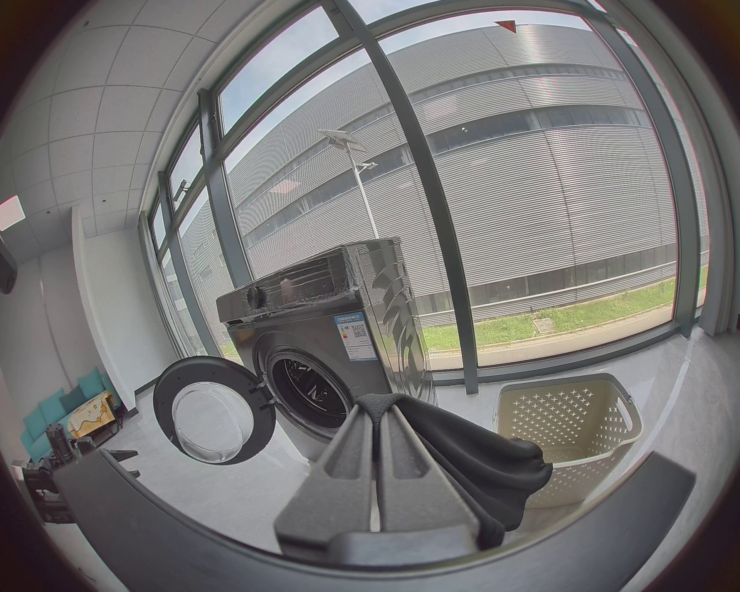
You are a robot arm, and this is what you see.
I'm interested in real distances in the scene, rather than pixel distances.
The direct distance between the spot at (361, 118) and the spot at (198, 276) works out to 247 cm.
From the lens, the spot at (361, 118) is about 82 cm away.
Comparing the spot at (416, 333) with the spot at (535, 371), the object at greater depth is the spot at (535, 371).
Along the camera's viewing axis, the spot at (221, 412) is 52 cm out.
